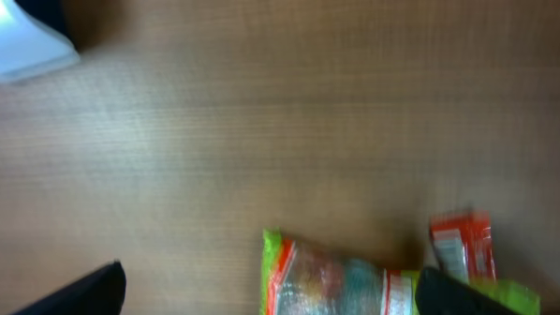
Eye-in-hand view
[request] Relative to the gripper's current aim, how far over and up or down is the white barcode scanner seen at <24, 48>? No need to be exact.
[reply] 16 centimeters to the left and 6 centimeters up should do it.
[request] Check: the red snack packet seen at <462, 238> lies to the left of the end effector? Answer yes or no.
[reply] no
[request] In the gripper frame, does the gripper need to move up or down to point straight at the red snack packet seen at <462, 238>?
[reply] In the tool frame, pointing straight at the red snack packet seen at <462, 238> requires the gripper to move down.
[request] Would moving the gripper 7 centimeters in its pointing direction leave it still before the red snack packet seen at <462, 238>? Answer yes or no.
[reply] yes
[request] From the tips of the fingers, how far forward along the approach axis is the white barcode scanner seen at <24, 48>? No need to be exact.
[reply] Approx. 14 centimeters.
